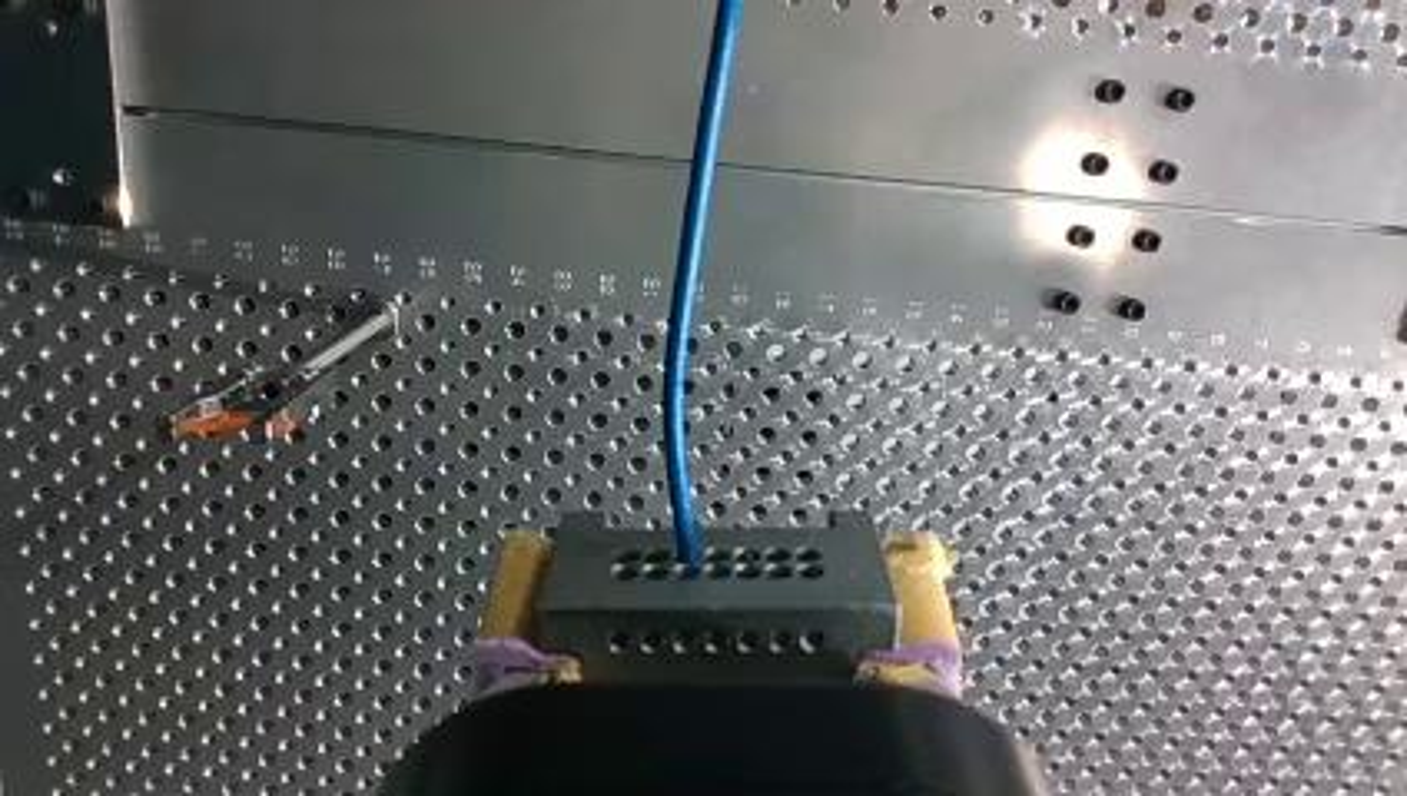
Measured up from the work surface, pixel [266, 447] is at 0.0 cm.
